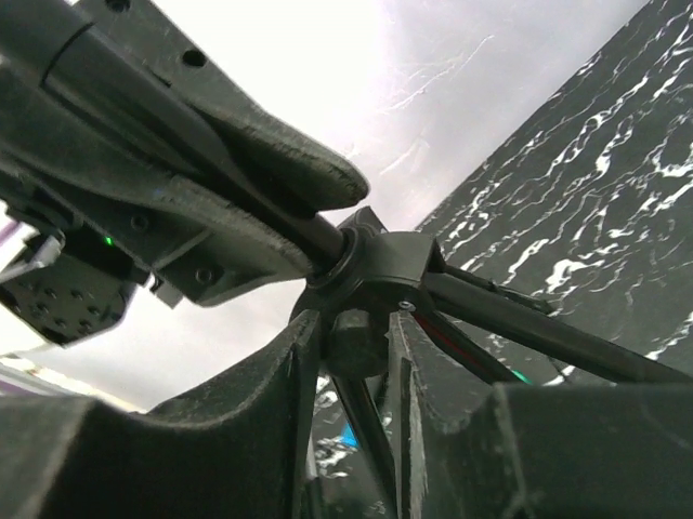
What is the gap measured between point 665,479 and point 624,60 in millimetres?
676

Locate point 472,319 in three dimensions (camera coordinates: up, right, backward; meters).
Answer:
(-0.020, 0.043, -0.158)

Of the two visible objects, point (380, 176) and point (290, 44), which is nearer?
point (290, 44)

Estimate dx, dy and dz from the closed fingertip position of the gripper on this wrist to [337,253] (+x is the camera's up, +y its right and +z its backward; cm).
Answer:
(2.1, -0.5, -1.3)

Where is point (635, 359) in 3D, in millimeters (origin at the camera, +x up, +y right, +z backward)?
(-35, 101, -157)

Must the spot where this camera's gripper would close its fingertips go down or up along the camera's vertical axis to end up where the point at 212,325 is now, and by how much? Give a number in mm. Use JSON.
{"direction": "down", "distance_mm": 87}

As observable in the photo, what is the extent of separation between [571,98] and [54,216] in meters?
0.590

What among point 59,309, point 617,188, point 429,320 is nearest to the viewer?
point 429,320

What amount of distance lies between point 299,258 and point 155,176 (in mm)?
53

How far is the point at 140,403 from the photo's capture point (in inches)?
32.26

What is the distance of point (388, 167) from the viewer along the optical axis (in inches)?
26.53

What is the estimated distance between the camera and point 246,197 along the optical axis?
0.481 feet

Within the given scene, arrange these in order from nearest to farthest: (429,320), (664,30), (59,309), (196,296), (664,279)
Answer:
(429,320) < (196,296) < (59,309) < (664,279) < (664,30)

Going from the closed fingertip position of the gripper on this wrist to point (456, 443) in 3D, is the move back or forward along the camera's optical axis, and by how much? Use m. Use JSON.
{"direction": "back", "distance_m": 0.103}

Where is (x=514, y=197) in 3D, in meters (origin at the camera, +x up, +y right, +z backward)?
(0.077, 0.208, -0.567)

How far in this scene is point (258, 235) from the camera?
0.127m

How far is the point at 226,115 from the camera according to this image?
0.147 m

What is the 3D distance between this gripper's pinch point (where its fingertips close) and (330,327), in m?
0.012

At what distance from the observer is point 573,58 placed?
63.3cm

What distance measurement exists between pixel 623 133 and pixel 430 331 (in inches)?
17.97

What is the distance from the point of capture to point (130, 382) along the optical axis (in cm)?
79.2

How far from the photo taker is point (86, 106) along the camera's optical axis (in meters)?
0.129

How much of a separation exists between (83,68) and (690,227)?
0.440 m

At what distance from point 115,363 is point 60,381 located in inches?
3.04

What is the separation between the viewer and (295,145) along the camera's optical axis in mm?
135

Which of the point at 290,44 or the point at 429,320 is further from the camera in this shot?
the point at 290,44

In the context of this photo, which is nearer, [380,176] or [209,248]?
[209,248]
